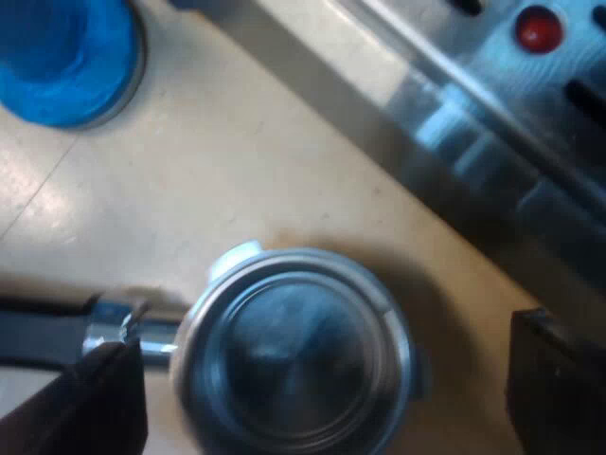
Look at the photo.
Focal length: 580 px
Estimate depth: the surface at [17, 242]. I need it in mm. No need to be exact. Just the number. 194
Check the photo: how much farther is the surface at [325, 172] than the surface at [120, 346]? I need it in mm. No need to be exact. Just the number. 84
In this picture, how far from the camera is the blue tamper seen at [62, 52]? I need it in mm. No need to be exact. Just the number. 169
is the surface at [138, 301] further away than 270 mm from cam No.
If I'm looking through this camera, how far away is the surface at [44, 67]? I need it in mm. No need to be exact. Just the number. 169
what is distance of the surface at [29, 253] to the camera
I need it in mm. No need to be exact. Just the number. 193
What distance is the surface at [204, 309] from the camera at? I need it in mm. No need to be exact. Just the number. 148
